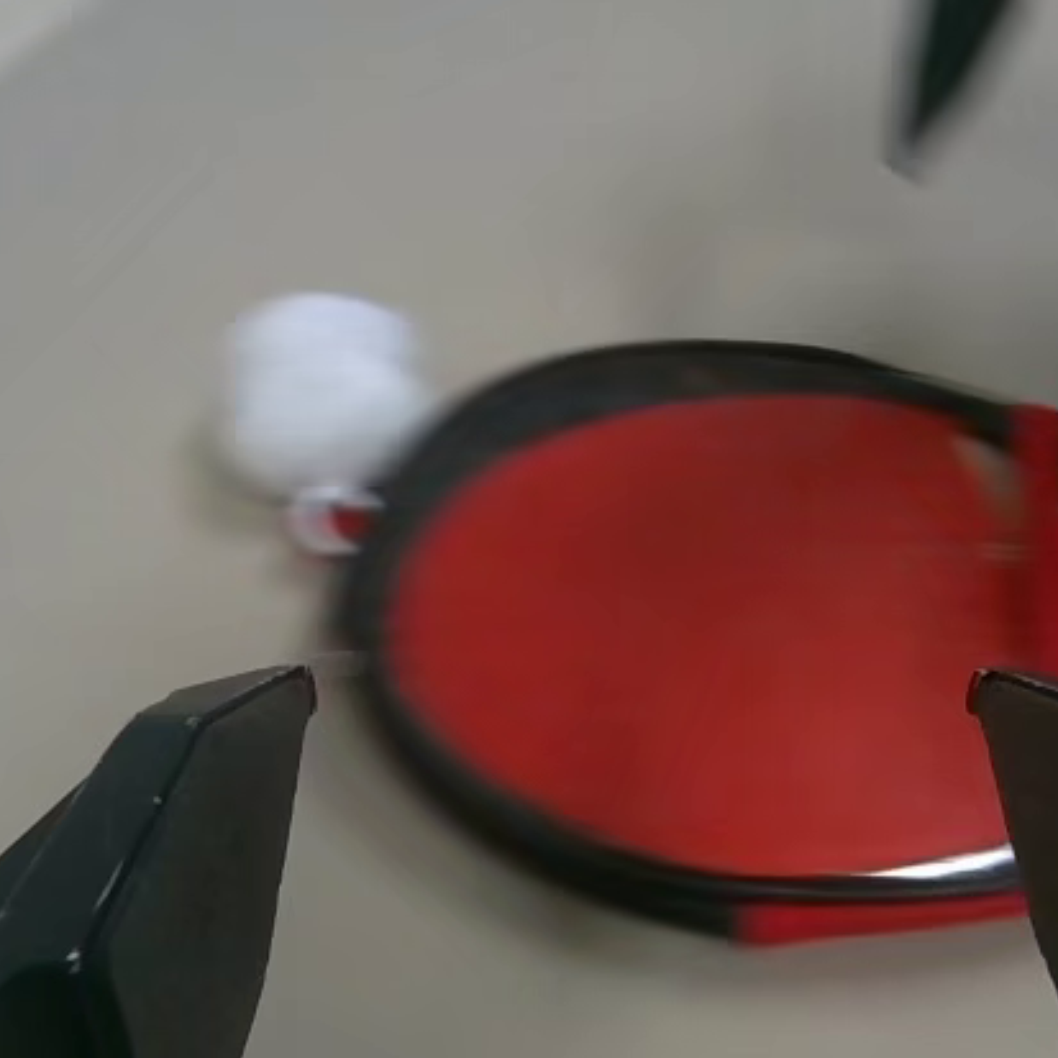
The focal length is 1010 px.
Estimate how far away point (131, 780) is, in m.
0.070
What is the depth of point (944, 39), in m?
0.186
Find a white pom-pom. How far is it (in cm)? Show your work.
Pixel: (334, 398)
Edge pixels: (326, 295), (326, 485)
Span in pixels = 485 − 295 = 190 px
Physical span ≈ 5.6 cm
Depth = focal length × physical span / span in pixels = 1010 × 5.6 / 190 = 29.8 cm
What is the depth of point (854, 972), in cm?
18.5
